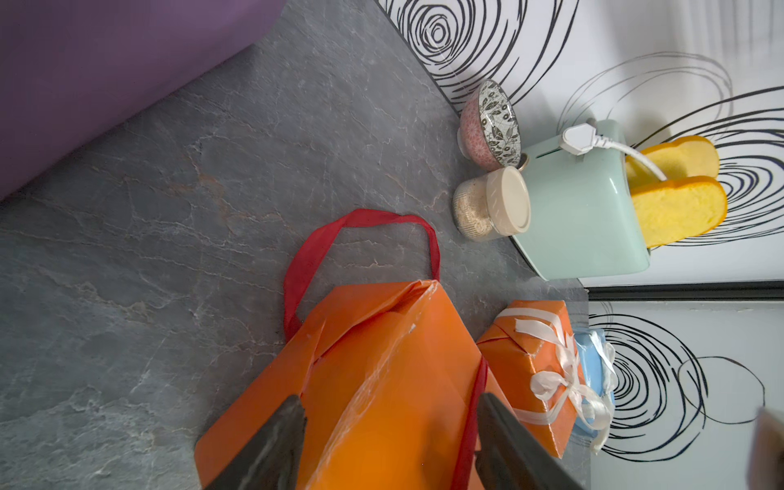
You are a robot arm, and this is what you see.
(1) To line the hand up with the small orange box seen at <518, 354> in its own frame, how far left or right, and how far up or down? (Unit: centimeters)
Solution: Move the gripper 14.9 centimeters right and 15.6 centimeters down.
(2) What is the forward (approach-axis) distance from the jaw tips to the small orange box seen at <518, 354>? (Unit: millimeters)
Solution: That'd be 166 millimeters.
